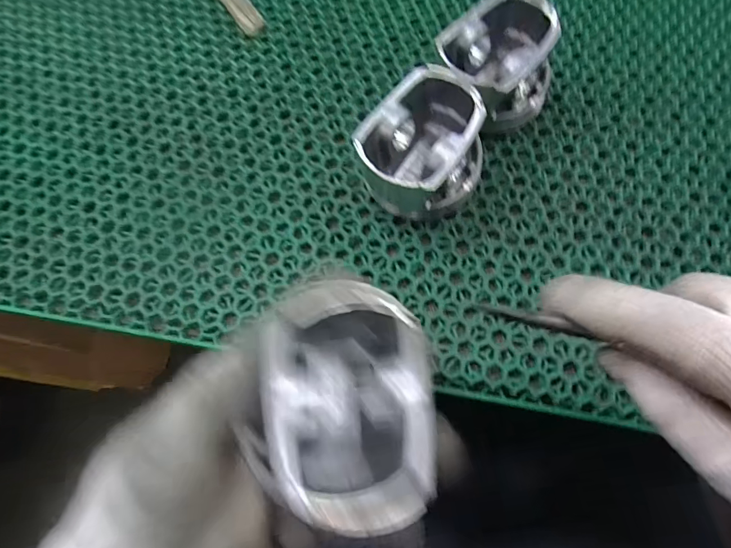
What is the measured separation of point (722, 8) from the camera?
1.021ft

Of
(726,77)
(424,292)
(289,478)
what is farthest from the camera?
(726,77)

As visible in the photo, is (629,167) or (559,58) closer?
(629,167)

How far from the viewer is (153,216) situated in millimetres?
297

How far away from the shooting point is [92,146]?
320mm

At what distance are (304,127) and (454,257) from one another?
5.45 inches

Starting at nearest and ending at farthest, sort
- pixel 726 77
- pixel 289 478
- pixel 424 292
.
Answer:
1. pixel 289 478
2. pixel 424 292
3. pixel 726 77

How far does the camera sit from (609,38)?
1.022 ft

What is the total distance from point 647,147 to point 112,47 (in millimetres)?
390

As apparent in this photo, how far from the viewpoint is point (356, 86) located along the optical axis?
31.7 centimetres

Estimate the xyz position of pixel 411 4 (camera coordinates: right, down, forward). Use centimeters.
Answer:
(3.7, -21.0, 34.1)

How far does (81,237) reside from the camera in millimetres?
297

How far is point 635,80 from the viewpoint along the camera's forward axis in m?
0.30

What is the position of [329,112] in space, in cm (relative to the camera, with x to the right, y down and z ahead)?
(-2.4, -11.2, 31.1)

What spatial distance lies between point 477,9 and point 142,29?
0.817ft

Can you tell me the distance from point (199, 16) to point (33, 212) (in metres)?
0.18

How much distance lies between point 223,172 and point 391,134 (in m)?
0.12

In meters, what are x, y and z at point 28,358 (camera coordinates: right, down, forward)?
(-0.519, 0.132, 0.751)

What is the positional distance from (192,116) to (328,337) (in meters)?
0.21

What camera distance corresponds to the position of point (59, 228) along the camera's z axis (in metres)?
0.30

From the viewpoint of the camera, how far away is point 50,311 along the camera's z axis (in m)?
0.28

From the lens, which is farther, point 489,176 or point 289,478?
point 489,176

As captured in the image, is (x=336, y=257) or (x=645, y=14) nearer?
(x=336, y=257)
